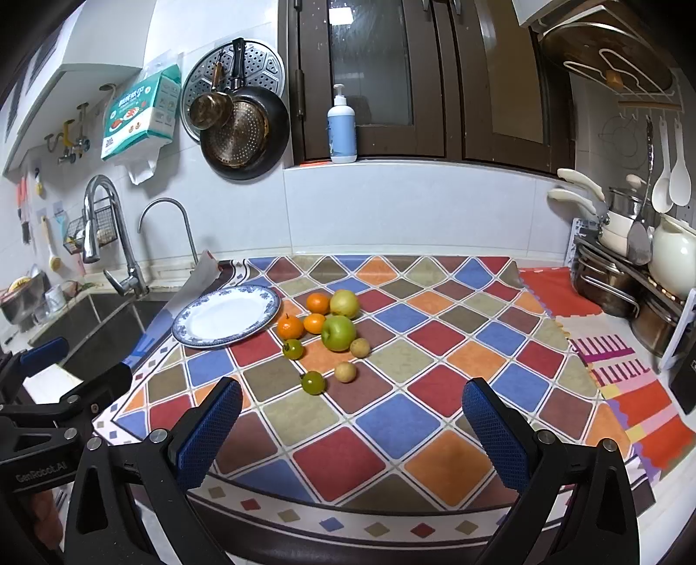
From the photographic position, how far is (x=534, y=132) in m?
0.470

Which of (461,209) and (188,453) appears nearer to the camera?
(188,453)

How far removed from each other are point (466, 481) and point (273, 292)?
1.520ft

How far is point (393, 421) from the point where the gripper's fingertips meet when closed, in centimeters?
17.4

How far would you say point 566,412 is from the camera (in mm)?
231

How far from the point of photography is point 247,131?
45.2 cm

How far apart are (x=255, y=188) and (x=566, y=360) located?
70.4cm

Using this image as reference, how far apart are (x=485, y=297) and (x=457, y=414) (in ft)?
0.979

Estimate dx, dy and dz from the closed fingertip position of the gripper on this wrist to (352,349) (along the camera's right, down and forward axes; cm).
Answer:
(-0.1, 3.1, 22.8)

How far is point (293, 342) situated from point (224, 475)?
0.201 meters

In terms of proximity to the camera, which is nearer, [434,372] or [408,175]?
[434,372]

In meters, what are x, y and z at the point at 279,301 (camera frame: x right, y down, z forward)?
(-0.133, 0.005, 0.483)

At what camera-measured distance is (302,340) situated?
0.404 meters

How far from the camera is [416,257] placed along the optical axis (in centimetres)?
57.4

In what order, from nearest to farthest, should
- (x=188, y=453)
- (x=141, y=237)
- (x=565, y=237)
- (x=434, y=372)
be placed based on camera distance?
(x=188, y=453) → (x=434, y=372) → (x=565, y=237) → (x=141, y=237)

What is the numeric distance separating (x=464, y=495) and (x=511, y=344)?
0.254m

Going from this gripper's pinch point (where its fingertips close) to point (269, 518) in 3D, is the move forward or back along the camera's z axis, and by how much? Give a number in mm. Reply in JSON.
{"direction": "forward", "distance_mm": 39}

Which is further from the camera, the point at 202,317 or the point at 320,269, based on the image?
the point at 320,269

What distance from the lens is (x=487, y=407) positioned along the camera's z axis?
0.274 feet

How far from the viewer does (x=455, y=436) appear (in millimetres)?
241

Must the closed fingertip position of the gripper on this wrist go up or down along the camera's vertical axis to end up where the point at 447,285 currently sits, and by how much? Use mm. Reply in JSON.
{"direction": "up", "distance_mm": 65}

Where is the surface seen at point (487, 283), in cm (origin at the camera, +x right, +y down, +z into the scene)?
(29.8, -3.4, 53.5)

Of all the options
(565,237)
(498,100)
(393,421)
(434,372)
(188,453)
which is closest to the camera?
(188,453)

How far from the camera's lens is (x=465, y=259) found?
0.562 metres

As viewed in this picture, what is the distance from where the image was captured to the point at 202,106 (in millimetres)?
375

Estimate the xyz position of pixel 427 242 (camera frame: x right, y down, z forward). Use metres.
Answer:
(0.174, -0.129, 0.589)

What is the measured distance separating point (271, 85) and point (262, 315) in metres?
0.499
